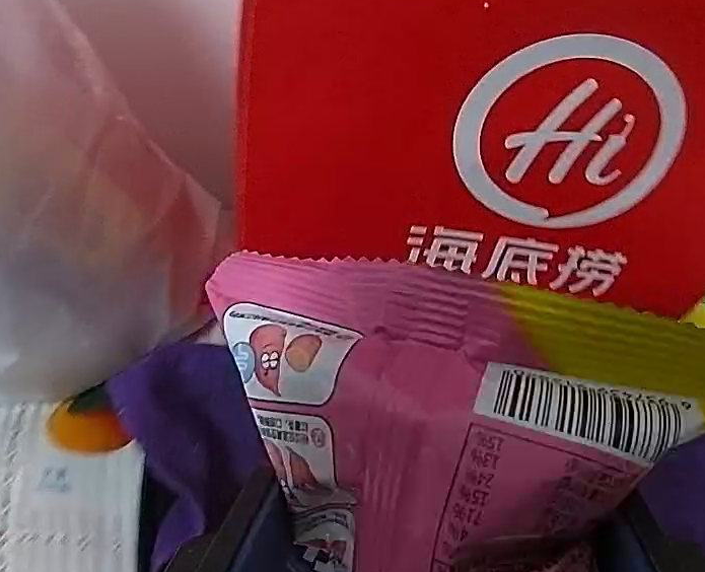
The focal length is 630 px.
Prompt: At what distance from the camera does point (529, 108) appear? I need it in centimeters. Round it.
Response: Approx. 19 cm.

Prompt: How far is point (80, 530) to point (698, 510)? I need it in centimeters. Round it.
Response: Approx. 30 cm.

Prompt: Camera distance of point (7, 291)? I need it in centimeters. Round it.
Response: Approx. 19 cm.

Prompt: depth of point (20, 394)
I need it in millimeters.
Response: Approx. 246 mm.

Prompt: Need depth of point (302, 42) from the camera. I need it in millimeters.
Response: Approx. 171 mm.

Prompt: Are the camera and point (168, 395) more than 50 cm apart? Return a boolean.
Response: False

